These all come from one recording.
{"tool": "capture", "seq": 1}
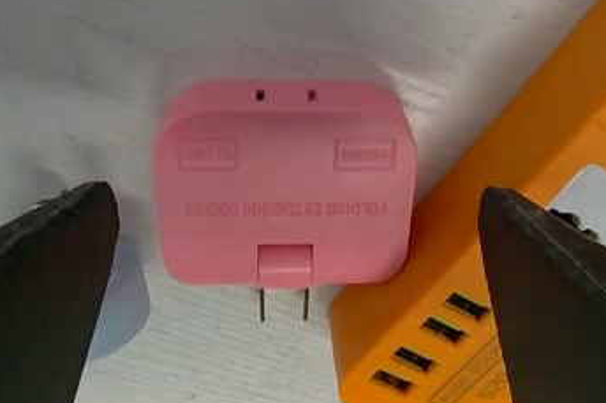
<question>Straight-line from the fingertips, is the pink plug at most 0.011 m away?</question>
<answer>no</answer>
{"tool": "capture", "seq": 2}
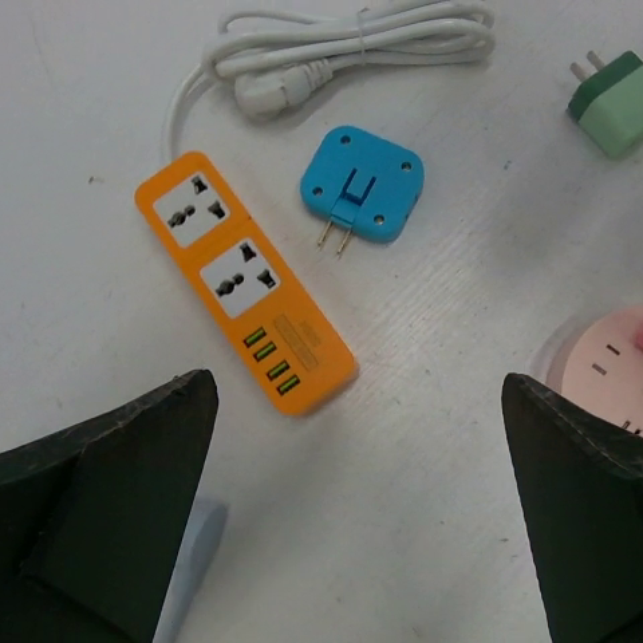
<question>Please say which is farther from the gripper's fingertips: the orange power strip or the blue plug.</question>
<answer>the blue plug</answer>
